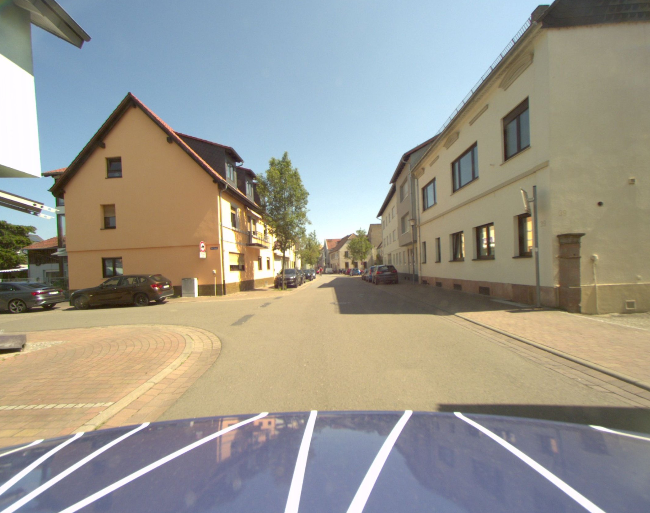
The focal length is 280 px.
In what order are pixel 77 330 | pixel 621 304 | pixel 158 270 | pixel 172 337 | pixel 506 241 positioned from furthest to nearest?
pixel 158 270
pixel 506 241
pixel 77 330
pixel 621 304
pixel 172 337

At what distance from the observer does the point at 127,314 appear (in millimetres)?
10754

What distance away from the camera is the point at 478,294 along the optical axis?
962 cm

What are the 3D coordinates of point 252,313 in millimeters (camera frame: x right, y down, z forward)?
(-2613, 2029, 9657)

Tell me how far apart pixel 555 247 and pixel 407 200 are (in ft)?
48.8

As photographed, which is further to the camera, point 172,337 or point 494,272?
point 494,272

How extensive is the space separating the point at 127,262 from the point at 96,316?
595 centimetres

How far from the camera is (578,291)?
7.88 m

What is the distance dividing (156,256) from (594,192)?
1912 cm

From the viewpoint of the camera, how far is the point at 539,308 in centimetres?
686

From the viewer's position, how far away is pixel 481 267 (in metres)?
12.3

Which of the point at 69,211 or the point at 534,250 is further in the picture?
the point at 69,211

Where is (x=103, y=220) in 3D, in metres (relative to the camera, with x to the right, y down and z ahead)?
(-13.30, -2.11, 16.32)

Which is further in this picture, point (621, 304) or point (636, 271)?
point (636, 271)

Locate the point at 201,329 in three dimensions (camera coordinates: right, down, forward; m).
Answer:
(-3.48, 2.04, 7.55)

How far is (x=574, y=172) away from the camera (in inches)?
328

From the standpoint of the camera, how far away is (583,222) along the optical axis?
312 inches

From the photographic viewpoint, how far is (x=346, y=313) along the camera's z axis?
731cm

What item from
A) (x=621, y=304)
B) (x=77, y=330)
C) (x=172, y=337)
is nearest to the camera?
(x=172, y=337)

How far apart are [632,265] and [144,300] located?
17594 mm

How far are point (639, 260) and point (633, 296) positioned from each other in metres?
1.05

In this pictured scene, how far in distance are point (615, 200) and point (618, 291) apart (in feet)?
8.34

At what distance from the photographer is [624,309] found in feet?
21.3
